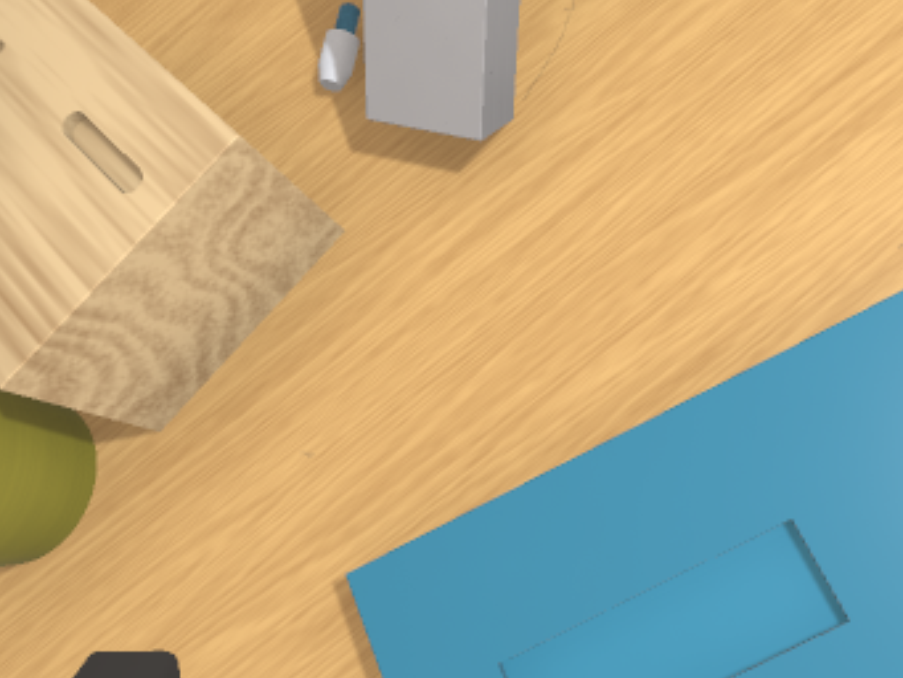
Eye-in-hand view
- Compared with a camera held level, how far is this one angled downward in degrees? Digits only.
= 67
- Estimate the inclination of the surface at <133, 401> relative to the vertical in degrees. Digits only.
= 0
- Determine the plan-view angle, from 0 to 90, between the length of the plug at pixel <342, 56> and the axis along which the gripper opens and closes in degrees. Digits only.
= 79
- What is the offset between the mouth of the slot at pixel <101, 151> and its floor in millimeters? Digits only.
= 5
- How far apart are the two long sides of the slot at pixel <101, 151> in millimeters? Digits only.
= 9
